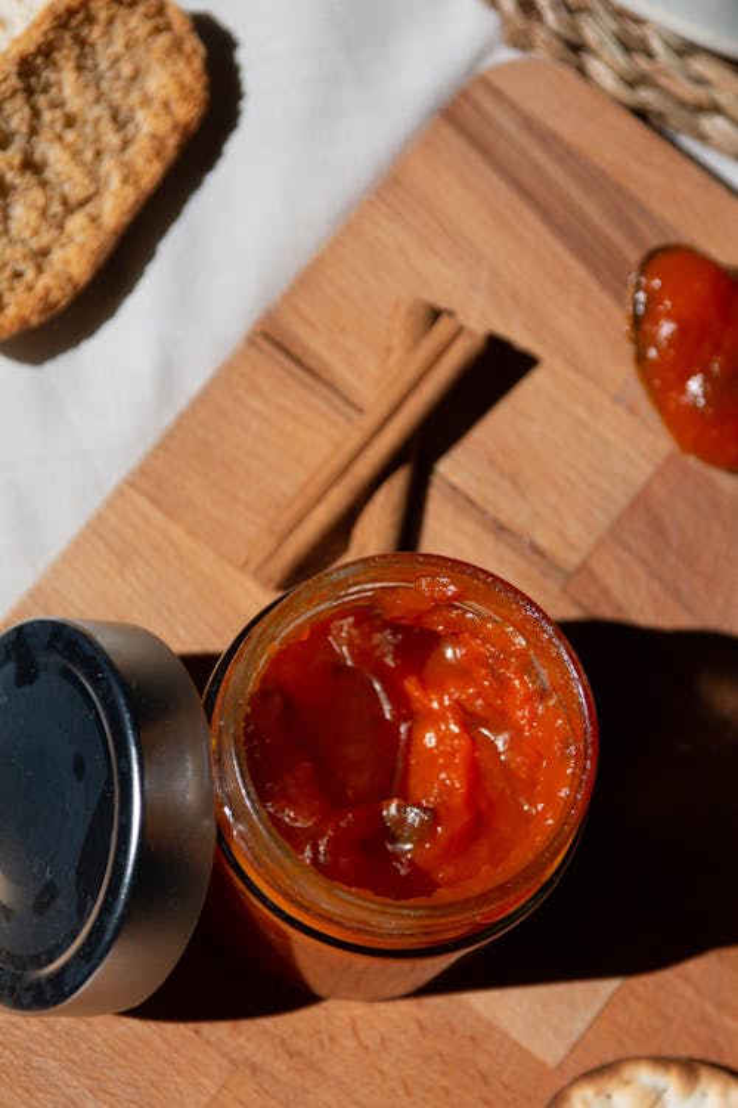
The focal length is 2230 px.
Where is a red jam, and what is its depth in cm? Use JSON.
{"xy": [409, 743], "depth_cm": 39.5}
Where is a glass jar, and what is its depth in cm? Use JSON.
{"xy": [414, 825], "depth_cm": 38.3}
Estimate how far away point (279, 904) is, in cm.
38.5
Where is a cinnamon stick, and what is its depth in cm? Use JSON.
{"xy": [366, 448], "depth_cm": 44.3}
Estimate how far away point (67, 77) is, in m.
0.459
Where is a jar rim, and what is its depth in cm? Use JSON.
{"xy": [344, 896], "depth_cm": 37.1}
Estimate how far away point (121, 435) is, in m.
0.472
